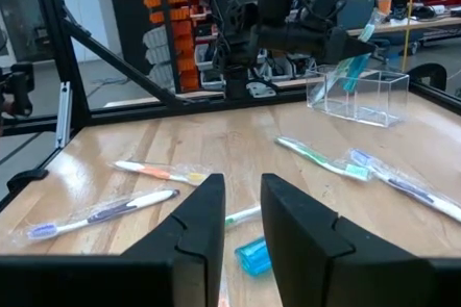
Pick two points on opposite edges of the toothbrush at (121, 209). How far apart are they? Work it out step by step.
True span: about 18.3 cm
Opposite edges: (28, 236), (178, 193)
Apparent span = sqrt((178 - 28)^2 + (236 - 193)^2) = 156 px
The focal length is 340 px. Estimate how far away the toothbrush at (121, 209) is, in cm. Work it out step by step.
Depth = focal length * true span / apparent span = 340 * 18.3 / 156 = 39.9 cm
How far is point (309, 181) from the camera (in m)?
0.435
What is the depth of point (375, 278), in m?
0.046
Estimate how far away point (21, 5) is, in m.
4.440
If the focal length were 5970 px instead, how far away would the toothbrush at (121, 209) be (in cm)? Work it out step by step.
Depth = focal length * true span / apparent span = 5970 * 18.3 / 156 = 700.3 cm
